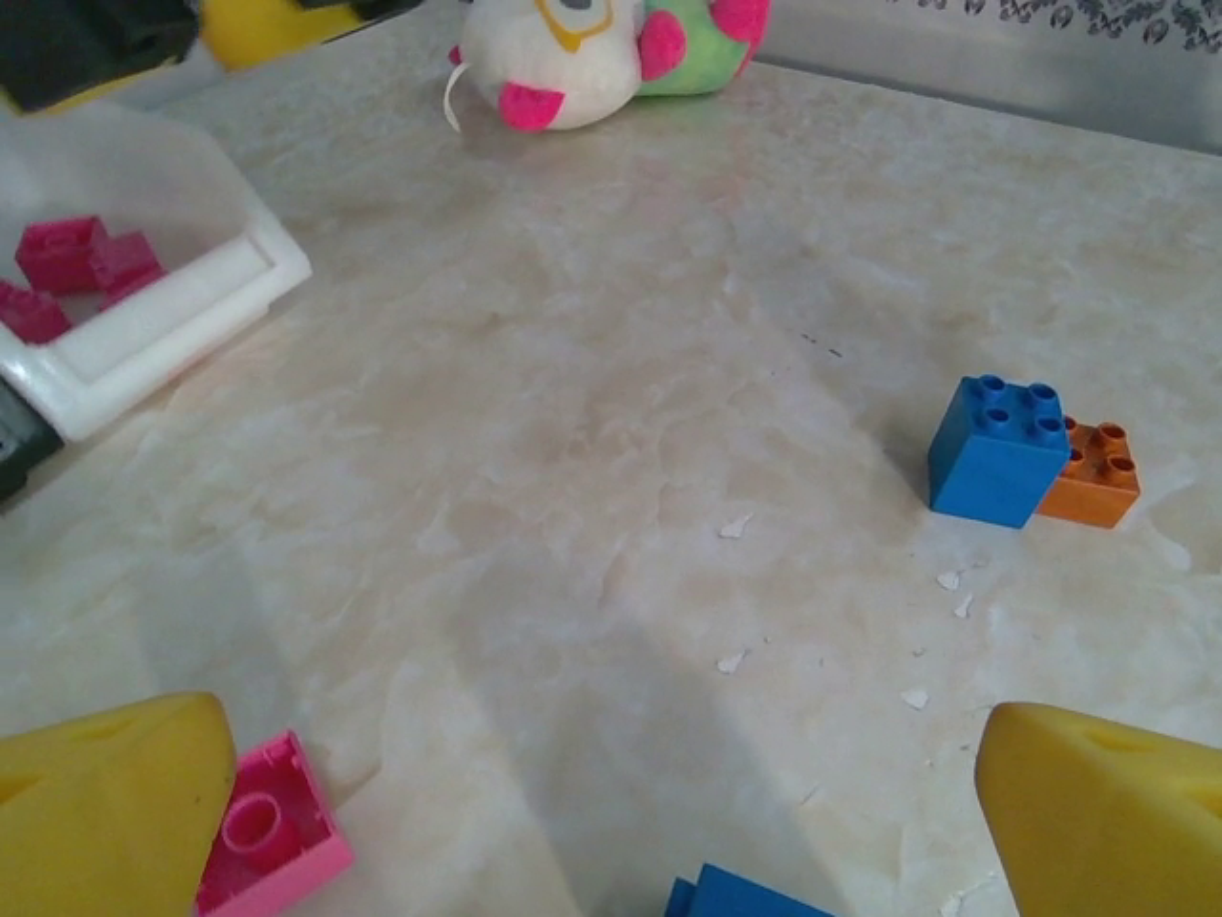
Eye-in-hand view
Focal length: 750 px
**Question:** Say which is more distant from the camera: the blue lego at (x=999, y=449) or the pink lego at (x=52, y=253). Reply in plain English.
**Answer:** Ranking the blue lego at (x=999, y=449) and the pink lego at (x=52, y=253) by depth, the farther comes out as the pink lego.

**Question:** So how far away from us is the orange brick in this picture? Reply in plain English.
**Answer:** The camera sees the orange brick at a depth of 9.9 inches.

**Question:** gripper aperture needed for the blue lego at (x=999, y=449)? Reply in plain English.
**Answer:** A grasp on the blue lego at (x=999, y=449) requires a jaw opening of about 1.7 inches.

